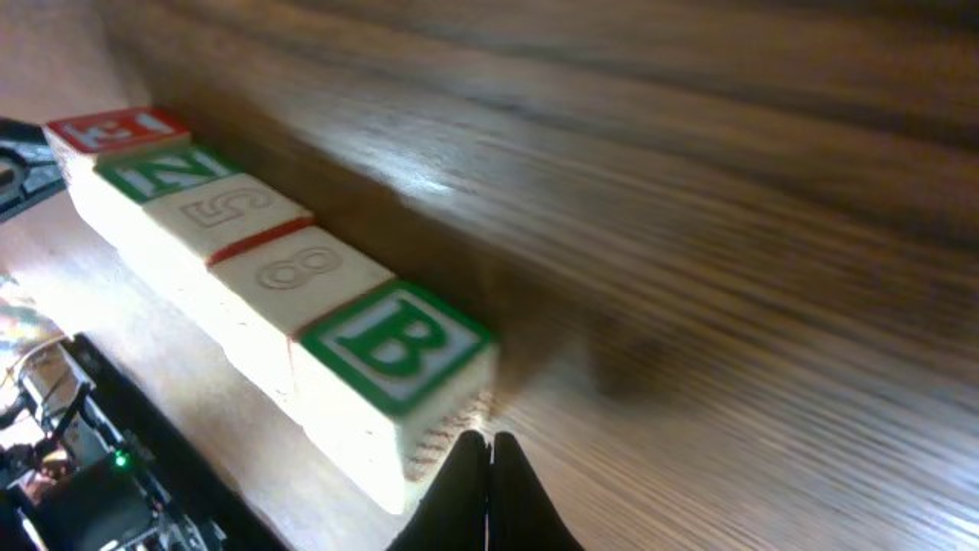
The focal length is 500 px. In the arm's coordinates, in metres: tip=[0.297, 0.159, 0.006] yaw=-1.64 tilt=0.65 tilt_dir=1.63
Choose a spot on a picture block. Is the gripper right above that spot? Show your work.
Picture block: pixel (395, 358)
Spot straight below the gripper: (530, 408)
Error right in the picture ≈ -0.018 m
Error up in the picture ≈ 0.017 m
Picture right, in the arm's axes = (cos(yaw), sin(yaw)) = (cos(-1.64), sin(-1.64)) = (-0.069, -0.998)
Picture up, in the arm's axes = (-sin(yaw), cos(yaw)) = (0.998, -0.069)
Move = error right · picture right + error up · picture up = -0.018 · (-0.069, -0.998) + 0.017 · (0.998, -0.069) = (0.018, 0.017) m
Target = tip + move = (0.297, 0.159) + (0.018, 0.017) = (0.315, 0.176) m
Distance to move = √(0.018² + 0.017²) = 0.025 m
Lined up (within 0.02 m)? 0.025 ≥ 0.02, so no
